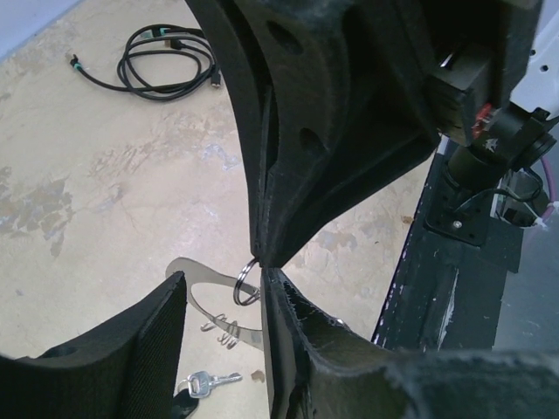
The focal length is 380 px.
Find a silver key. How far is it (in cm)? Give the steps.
Location: (203, 381)
Opposite edges: (187, 386), (241, 379)
Size in the image = sqrt((241 - 187)**2 + (386 - 379)**2) = 54 px
Real size ~ 5.4 cm
Depth = focal length * real size / size in the image = 380 * 5.4 / 54 = 38.0 cm
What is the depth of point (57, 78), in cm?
61.4
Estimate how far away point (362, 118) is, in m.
0.114
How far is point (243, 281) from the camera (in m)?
0.427
